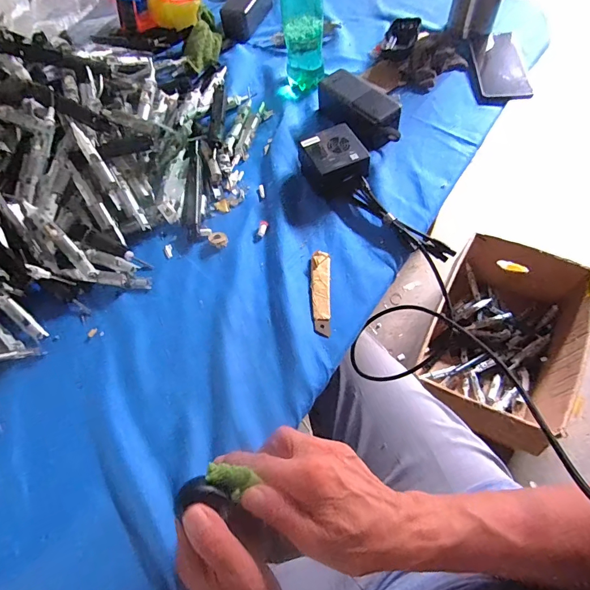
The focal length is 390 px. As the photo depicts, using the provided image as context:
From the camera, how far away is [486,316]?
1.038 m

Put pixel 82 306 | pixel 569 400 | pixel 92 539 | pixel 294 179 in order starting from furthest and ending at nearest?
pixel 569 400 > pixel 294 179 > pixel 82 306 > pixel 92 539

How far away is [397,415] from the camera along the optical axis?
19.28 inches

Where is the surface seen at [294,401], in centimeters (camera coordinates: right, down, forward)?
(0.0, 10.9, 40.4)

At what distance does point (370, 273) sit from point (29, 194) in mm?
433

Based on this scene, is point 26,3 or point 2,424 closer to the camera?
point 2,424

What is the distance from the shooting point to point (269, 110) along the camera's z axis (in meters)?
0.613

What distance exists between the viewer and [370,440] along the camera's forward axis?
488mm

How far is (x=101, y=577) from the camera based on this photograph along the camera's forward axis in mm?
352

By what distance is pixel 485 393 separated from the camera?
96.1cm

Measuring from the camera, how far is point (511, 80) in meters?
0.608

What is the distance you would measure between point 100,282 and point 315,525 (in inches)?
14.73

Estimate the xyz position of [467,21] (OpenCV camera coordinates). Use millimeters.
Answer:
(286, -452, 650)

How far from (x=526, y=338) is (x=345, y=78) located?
2.536 feet

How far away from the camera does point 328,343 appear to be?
43.3 centimetres

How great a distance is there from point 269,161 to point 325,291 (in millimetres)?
225

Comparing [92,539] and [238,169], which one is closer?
[92,539]

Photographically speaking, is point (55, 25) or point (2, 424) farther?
point (55, 25)

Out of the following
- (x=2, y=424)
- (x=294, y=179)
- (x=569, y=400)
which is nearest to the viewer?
(x=2, y=424)

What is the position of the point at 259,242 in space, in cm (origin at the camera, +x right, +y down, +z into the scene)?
(-4.6, -6.7, 50.6)

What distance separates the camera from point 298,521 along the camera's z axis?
271 mm

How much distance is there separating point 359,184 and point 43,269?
403mm

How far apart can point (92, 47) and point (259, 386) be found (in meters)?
0.624
